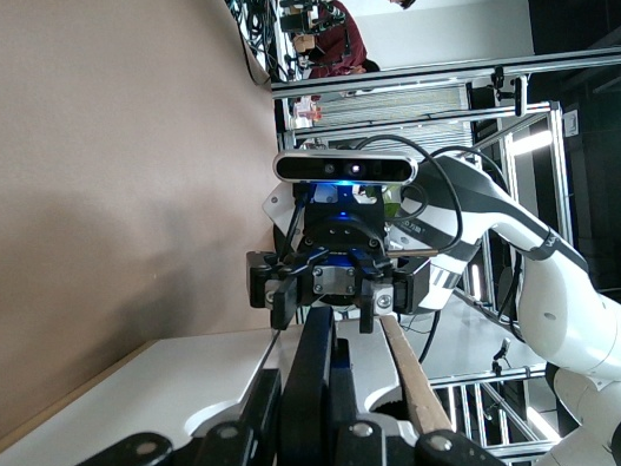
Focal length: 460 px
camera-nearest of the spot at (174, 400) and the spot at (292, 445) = spot at (292, 445)
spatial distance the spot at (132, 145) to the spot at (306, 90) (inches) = 41.8
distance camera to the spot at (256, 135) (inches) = 43.2
